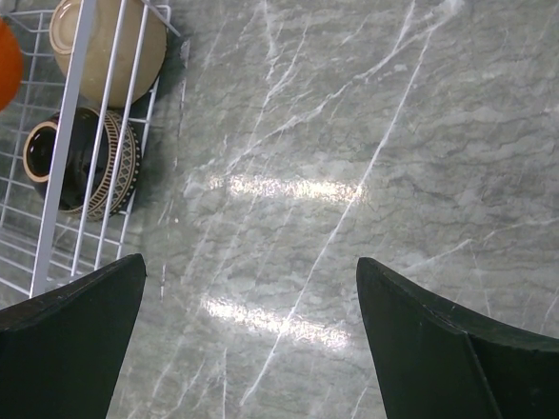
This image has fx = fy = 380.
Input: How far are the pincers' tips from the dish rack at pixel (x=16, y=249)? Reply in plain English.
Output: Around 437 millimetres to the dish rack.
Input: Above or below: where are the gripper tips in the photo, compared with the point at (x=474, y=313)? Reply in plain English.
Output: The gripper tips appear above the point at (x=474, y=313) in the photo.
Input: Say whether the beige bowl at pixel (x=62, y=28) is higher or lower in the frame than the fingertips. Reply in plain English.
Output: The beige bowl at pixel (x=62, y=28) is higher in the frame.
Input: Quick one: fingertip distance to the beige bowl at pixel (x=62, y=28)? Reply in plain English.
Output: Roughly 309 millimetres.
